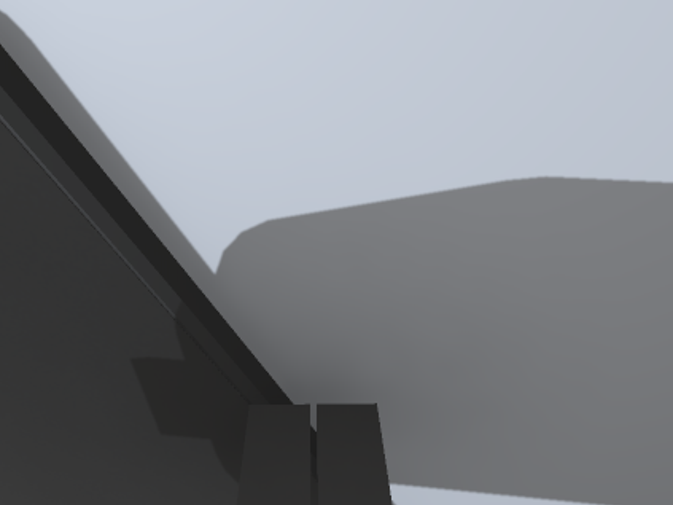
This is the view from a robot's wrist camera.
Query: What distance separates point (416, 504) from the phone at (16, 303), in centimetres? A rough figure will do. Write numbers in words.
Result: Eight centimetres.
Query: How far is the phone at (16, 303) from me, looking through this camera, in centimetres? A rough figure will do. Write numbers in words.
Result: Eight centimetres.
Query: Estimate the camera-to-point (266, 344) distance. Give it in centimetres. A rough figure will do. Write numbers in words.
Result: Ten centimetres.
